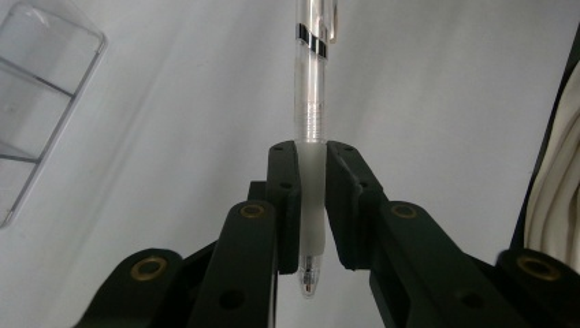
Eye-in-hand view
Does the camera see the spot at (63,282) from a shorter distance than the spot at (487,34)? Return a boolean.

True

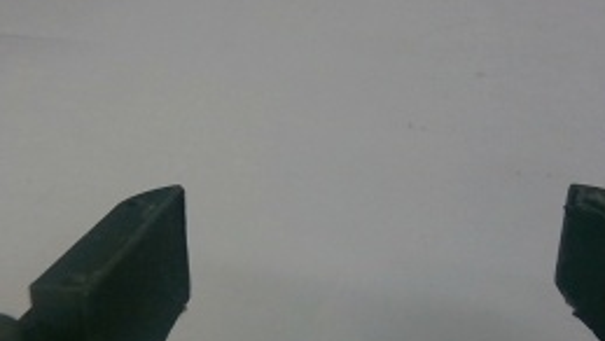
Does the camera see the spot at (258,50) from a shorter distance than the spot at (531,108)? Return a boolean.

False

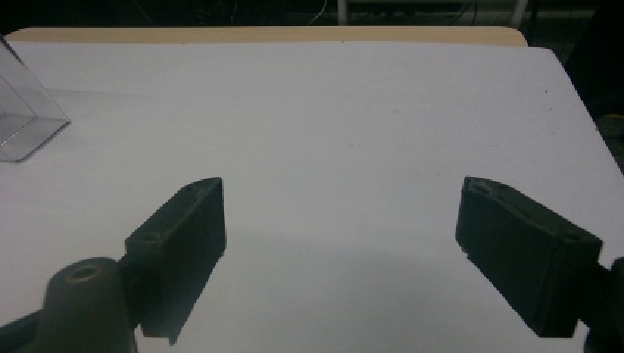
Does the camera see the spot at (518,275) from a shorter distance than the spot at (337,52)? Return a boolean.

True

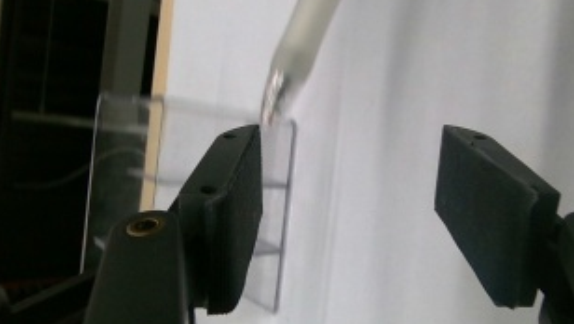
Does the camera see the spot at (552,53) from a shorter distance than the spot at (198,190)? Return a boolean.

False

